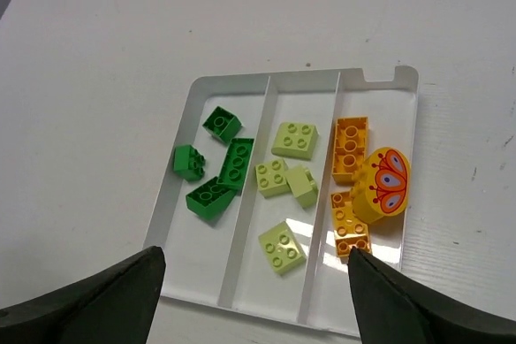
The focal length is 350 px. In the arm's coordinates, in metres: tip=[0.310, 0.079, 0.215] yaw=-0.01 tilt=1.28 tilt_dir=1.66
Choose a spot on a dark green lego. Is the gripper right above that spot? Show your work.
Dark green lego: pixel (222, 124)
Going straight down, the gripper lands at: (331, 308)
Error right in the image ≈ -0.111 m
Error up in the image ≈ 0.212 m
Image right, in the arm's axes = (cos(yaw), sin(yaw)) = (cos(-0.01), sin(-0.01)) = (1.000, -0.010)
Image up, in the arm's axes = (-sin(yaw), cos(yaw)) = (0.010, 1.000)
Move = error right * image right + error up * image up = -0.111 * (1.000, -0.010) + 0.212 * (0.010, 1.000) = (-0.109, 0.213) m
New position = tip + move = (0.310, 0.079) + (-0.109, 0.213) = (0.201, 0.292) m
Distance to move = sqrt((-0.109)^2 + 0.213^2) = 0.239 m
Lined up (within 0.02 m)? 0.239 >= 0.02, so no
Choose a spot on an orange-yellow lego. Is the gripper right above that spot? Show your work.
Orange-yellow lego: pixel (352, 130)
Going straight down, the gripper lands at: (331, 308)
Error right in the image ≈ 0.036 m
Error up in the image ≈ 0.173 m
Image right, in the arm's axes = (cos(yaw), sin(yaw)) = (cos(-0.01), sin(-0.01)) = (1.000, -0.010)
Image up, in the arm's axes = (-sin(yaw), cos(yaw)) = (0.010, 1.000)
Move = error right * image right + error up * image up = 0.036 * (1.000, -0.010) + 0.173 * (0.010, 1.000) = (0.038, 0.173) m
New position = tip + move = (0.310, 0.079) + (0.038, 0.173) = (0.348, 0.252) m
Distance to move = sqrt(0.038^2 + 0.173^2) = 0.177 m
Lined up (within 0.02 m)? 0.177 >= 0.02, so no
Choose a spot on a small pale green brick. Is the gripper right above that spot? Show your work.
Small pale green brick: pixel (297, 137)
Going straight down, the gripper lands at: (331, 308)
Error right in the image ≈ -0.022 m
Error up in the image ≈ 0.177 m
Image right, in the arm's axes = (cos(yaw), sin(yaw)) = (cos(-0.01), sin(-0.01)) = (1.000, -0.010)
Image up, in the arm's axes = (-sin(yaw), cos(yaw)) = (0.010, 1.000)
Move = error right * image right + error up * image up = -0.022 * (1.000, -0.010) + 0.177 * (0.010, 1.000) = (-0.020, 0.177) m
New position = tip + move = (0.310, 0.079) + (-0.020, 0.177) = (0.290, 0.256) m
Distance to move = sqrt((-0.020)^2 + 0.177^2) = 0.178 m
Lined up (within 0.02 m)? 0.178 >= 0.02, so no
